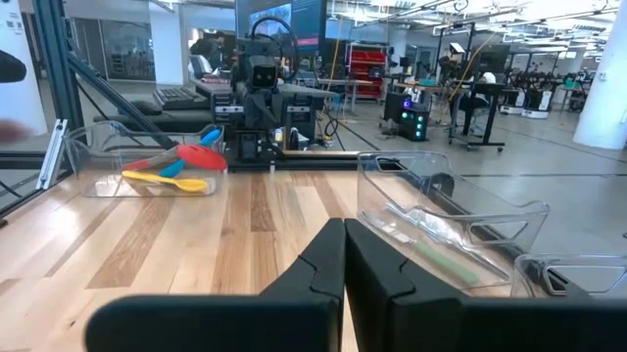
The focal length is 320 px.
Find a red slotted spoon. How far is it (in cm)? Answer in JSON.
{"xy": [199, 155], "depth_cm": 48.7}
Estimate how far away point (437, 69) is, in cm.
499.3
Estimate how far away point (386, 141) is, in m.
4.675
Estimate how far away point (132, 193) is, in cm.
58.0
